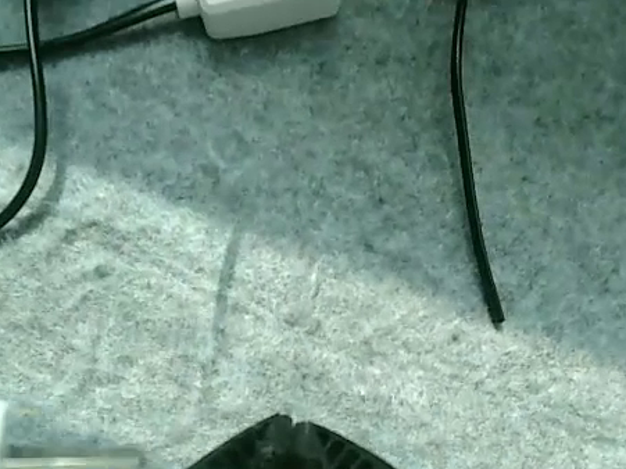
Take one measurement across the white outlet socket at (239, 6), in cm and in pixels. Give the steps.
Actual size ≈ 5.5 cm
Endpoints: (176, 6), (339, 6)
Size in the image = 339 − 176 = 163 px
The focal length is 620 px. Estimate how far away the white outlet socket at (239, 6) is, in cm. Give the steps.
Distance from the camera = focal length × actual size / size in the image = 620 × 5.5 / 163 = 20.9 cm
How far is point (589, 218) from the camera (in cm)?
23.1
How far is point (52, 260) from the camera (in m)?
0.202
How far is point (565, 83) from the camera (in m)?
0.238
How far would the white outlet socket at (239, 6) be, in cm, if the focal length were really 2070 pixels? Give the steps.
Distance from the camera = focal length × actual size / size in the image = 2070 × 5.5 / 163 = 69.8 cm
